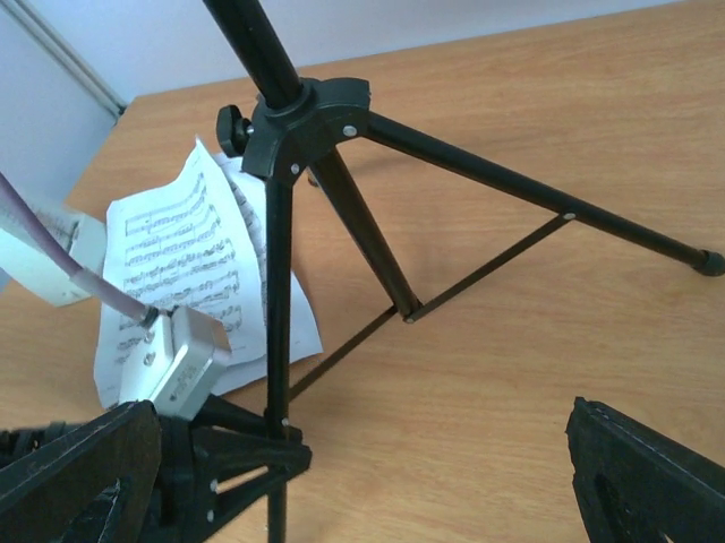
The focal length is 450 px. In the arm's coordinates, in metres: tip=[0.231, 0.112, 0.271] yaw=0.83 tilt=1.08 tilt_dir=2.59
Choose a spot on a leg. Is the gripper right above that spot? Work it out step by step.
Leg: at (386, 132)
Going straight down, the gripper lands at: (493, 521)
Gap right in the image ≈ -0.003 m
Gap up in the image ≈ 0.147 m
Image right, in the arm's axes = (cos(yaw), sin(yaw)) = (cos(0.83), sin(0.83)) = (0.675, 0.738)
Image up, in the arm's axes = (-sin(yaw), cos(yaw)) = (-0.738, 0.675)
Move = gap right × image right + gap up × image up = -0.003 × (0.675, 0.738) + 0.147 × (-0.738, 0.675) = (-0.111, 0.097) m
New position = tip + move = (0.231, 0.112) + (-0.111, 0.097) = (0.120, 0.209) m
Length of the move = √((-0.111)² + 0.097²) = 0.147 m
Lined up (within 0.02 m)? 0.147 ≥ 0.02, so no
